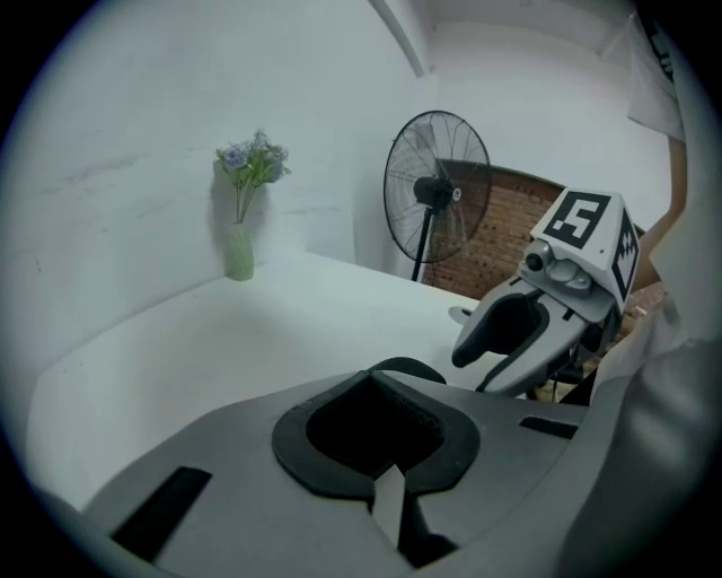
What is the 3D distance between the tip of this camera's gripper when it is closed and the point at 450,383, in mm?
130

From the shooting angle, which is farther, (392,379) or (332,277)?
(332,277)

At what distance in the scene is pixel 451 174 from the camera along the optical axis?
2.521 feet

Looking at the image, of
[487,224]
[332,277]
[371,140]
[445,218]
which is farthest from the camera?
[487,224]

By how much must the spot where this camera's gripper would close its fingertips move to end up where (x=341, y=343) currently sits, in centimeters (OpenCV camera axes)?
(-4.0, 2.3, 11.4)

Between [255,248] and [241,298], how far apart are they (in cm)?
18.0

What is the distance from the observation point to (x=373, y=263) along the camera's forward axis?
3.454 feet

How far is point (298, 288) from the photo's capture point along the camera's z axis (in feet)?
1.12

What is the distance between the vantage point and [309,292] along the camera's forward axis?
32.9cm

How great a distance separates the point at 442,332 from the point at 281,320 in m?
0.26

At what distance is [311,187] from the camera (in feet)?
1.64

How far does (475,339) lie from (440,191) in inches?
34.16

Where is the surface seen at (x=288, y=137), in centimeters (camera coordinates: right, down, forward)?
(-21.3, -42.1, 36.0)

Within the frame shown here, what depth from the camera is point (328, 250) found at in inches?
26.30

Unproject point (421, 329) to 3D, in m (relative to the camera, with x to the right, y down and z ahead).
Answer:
(0.092, 0.067, 0.264)

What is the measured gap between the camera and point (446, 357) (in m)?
0.21

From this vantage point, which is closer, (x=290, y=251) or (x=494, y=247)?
(x=290, y=251)

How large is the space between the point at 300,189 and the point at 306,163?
3.42 inches

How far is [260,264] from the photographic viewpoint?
425 millimetres

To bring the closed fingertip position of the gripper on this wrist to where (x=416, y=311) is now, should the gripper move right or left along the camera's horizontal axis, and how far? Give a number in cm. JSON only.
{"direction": "right", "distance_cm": 9.0}

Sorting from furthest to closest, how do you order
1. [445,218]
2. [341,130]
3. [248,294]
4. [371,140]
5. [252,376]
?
[445,218] → [371,140] → [341,130] → [248,294] → [252,376]

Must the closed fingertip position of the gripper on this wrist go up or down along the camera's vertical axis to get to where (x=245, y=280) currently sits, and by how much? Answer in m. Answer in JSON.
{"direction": "up", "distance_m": 0.070}

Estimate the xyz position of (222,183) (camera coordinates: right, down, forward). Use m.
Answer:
(-0.314, -0.232, 0.278)

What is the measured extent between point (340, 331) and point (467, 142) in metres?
1.08

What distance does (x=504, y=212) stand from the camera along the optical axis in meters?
1.17

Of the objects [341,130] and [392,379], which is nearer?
[392,379]

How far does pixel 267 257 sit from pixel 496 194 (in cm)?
172.8
